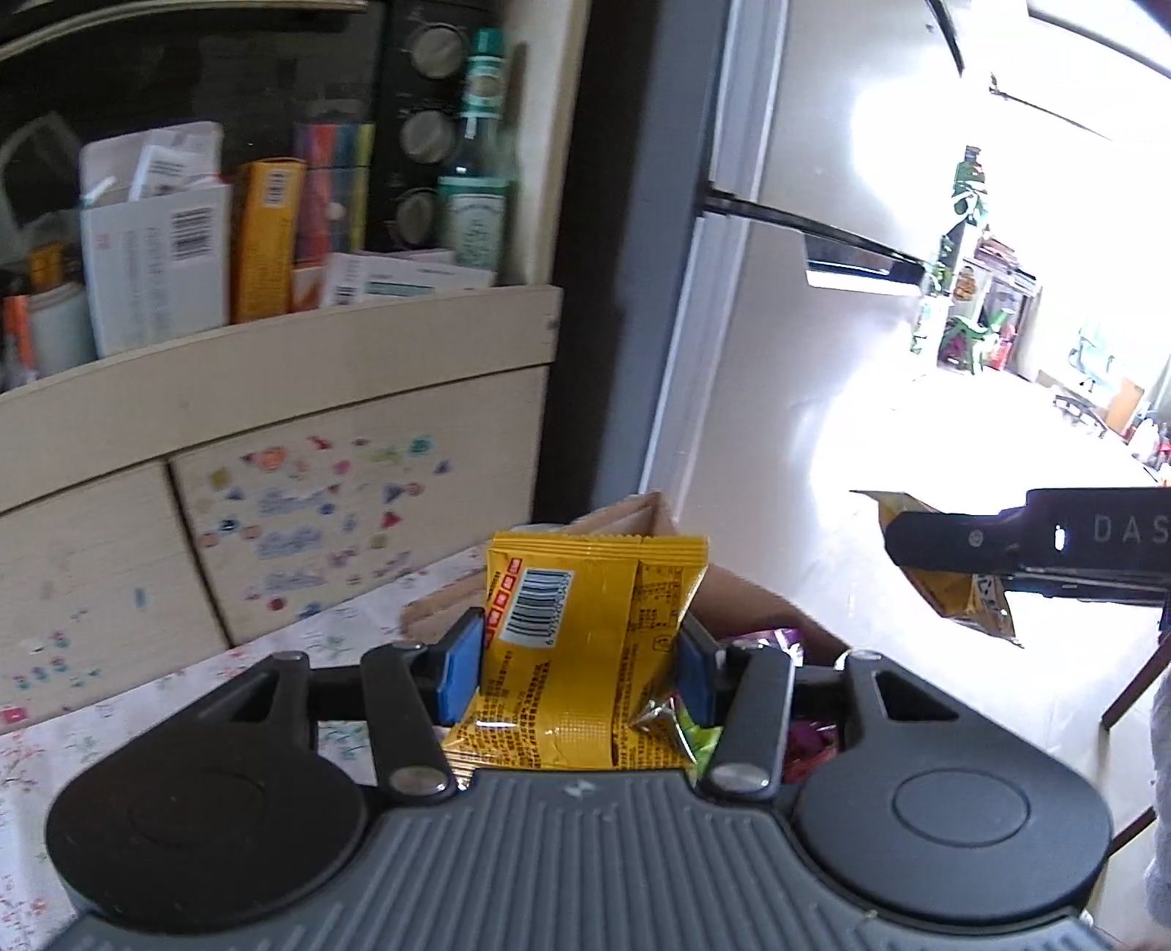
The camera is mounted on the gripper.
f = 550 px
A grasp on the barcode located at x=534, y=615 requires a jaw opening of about 1.3 centimeters.
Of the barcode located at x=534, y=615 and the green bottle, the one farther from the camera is the green bottle.
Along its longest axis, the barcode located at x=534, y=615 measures 2.0 centimeters.
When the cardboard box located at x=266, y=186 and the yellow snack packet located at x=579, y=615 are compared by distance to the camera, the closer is the yellow snack packet.
